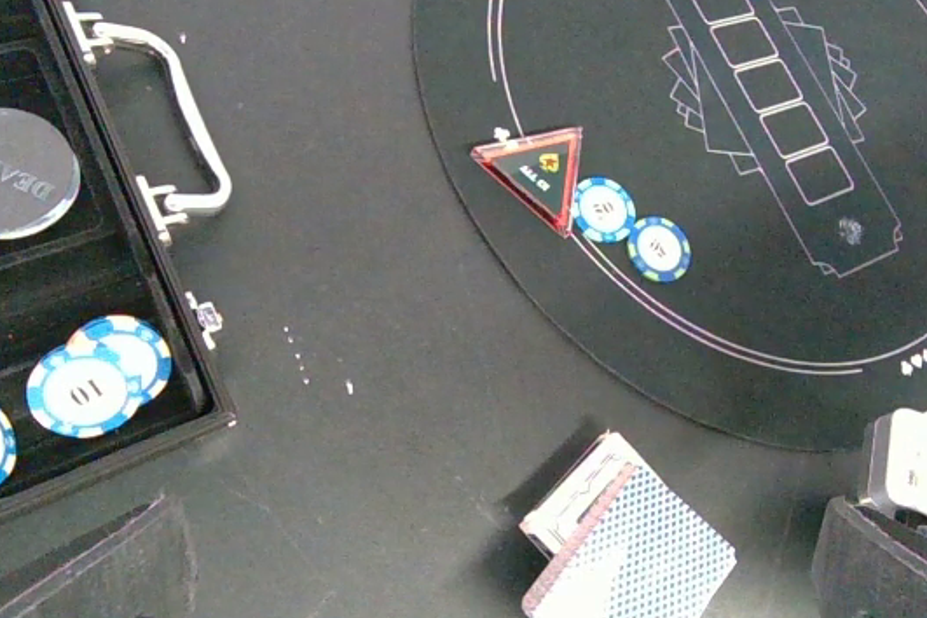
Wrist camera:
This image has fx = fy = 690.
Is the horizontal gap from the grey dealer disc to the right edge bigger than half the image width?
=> yes
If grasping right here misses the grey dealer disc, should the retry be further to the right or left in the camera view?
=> left
